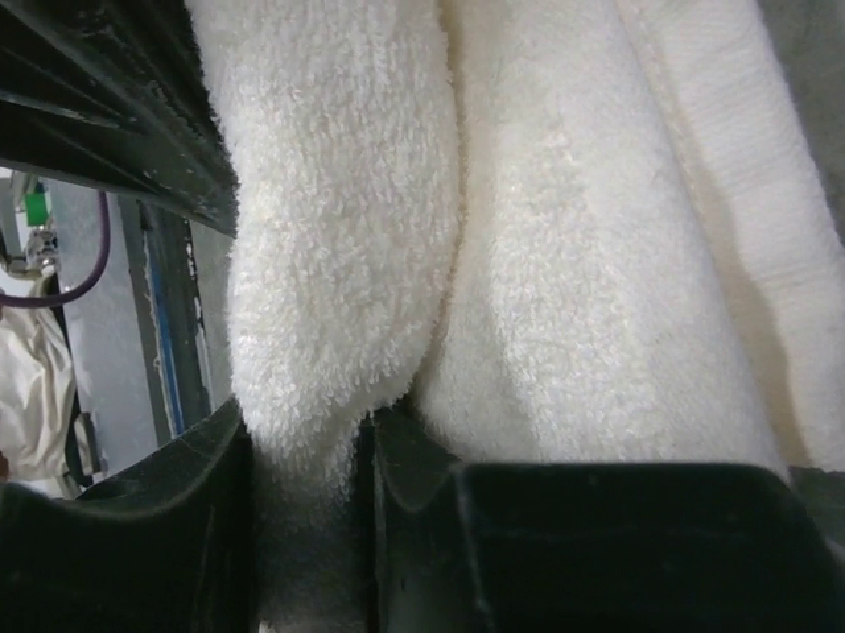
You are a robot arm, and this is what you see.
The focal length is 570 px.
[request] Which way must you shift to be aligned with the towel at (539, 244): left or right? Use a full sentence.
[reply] From the hand's current position, the towel at (539, 244) is to the right.
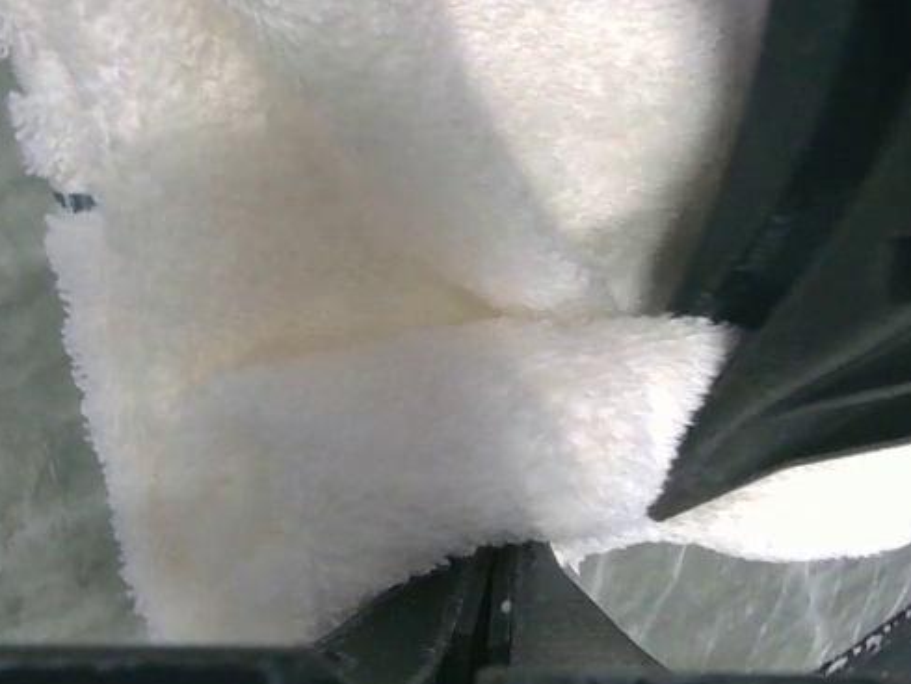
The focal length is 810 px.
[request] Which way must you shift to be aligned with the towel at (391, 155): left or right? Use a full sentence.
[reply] From the hand's current position, the towel at (391, 155) is to the left.
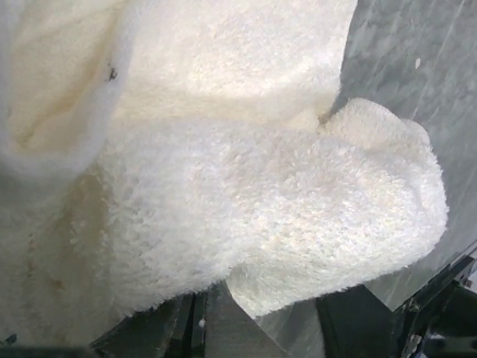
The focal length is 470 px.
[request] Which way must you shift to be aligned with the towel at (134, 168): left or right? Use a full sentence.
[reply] From the hand's current position, the towel at (134, 168) is to the left.
